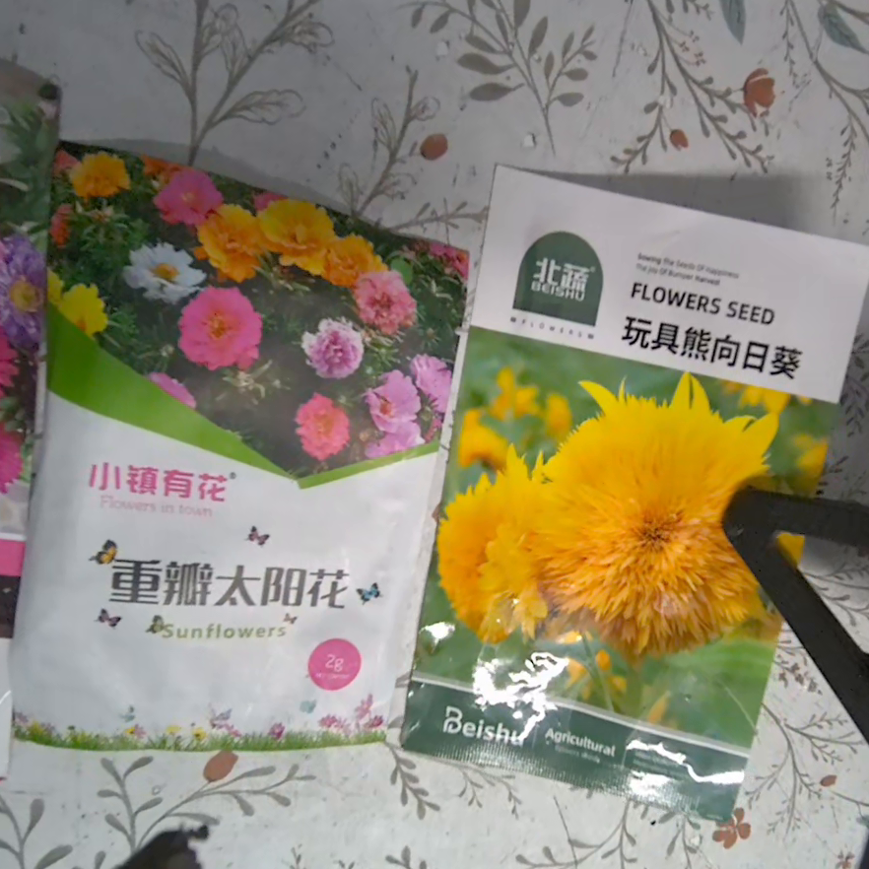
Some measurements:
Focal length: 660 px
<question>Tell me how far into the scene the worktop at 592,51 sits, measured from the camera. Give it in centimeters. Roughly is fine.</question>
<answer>19 centimeters.</answer>
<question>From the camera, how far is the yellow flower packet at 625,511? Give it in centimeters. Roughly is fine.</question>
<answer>20 centimeters.</answer>
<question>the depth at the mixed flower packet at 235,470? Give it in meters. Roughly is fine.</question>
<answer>0.18 meters.</answer>
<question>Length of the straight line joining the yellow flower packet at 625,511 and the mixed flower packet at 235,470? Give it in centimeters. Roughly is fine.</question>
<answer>11 centimeters.</answer>
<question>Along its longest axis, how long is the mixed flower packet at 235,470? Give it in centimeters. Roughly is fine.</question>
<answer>15 centimeters.</answer>
